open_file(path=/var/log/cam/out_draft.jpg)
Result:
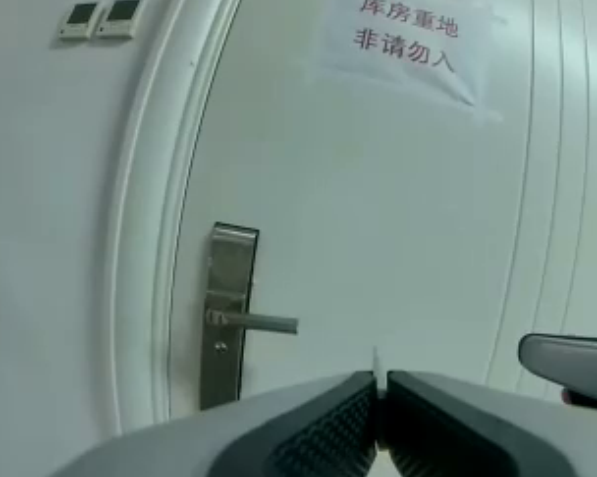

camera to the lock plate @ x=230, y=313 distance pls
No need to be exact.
0.46 m.

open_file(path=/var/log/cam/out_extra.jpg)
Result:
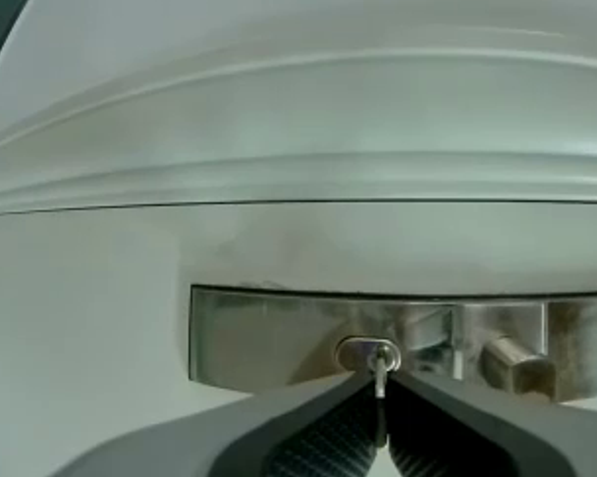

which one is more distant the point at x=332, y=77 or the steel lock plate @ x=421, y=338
The point at x=332, y=77.

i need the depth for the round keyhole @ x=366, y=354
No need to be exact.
0.15 m.

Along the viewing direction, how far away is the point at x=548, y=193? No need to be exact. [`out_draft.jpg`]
0.42 m.

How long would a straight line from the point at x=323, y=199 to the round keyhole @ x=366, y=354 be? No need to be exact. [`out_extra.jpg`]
0.09 m.

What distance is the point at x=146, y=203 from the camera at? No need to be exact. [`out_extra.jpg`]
0.23 m.

